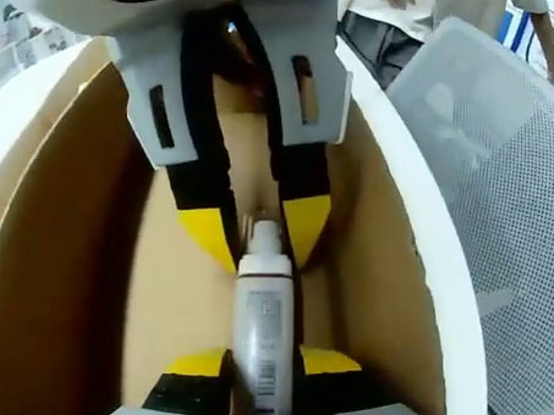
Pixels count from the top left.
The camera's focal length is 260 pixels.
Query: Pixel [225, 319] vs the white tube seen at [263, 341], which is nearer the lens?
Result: the white tube seen at [263, 341]
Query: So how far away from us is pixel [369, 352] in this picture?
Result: 3.5 in
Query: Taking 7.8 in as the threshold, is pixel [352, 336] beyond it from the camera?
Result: no
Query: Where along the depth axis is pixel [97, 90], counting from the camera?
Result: 5.2 in
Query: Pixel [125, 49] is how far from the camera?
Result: 2.8 in
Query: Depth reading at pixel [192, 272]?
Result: 5.7 in
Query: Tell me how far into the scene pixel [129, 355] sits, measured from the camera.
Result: 4.3 in
